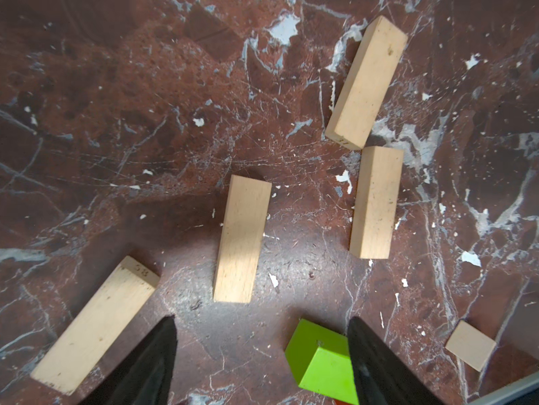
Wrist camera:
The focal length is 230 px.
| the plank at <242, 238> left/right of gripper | Left. |
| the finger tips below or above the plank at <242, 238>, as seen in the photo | Below. |
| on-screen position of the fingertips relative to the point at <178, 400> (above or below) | Above. |
